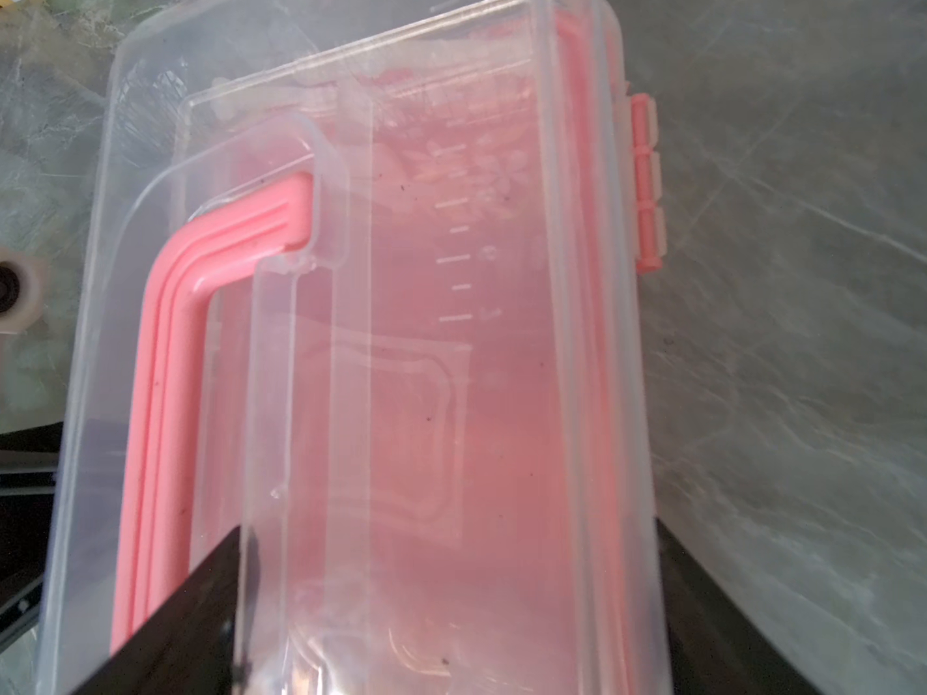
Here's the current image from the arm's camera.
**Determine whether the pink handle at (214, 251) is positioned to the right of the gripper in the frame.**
No.

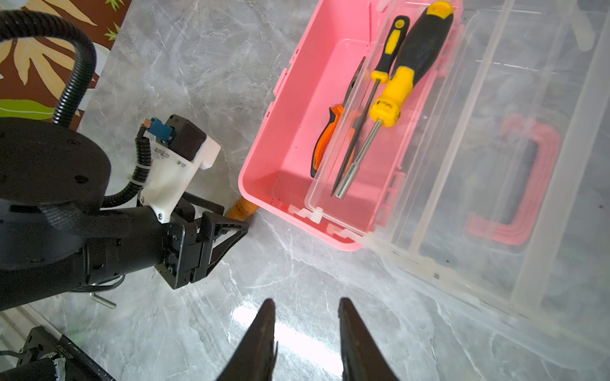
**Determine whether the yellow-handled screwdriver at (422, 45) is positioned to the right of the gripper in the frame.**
Yes.

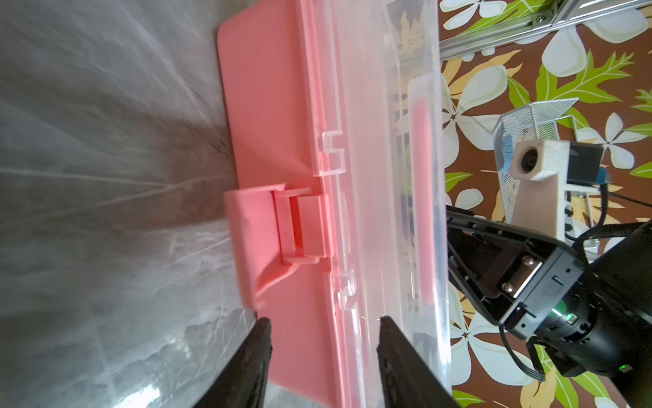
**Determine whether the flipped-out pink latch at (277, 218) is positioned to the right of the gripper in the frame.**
No.

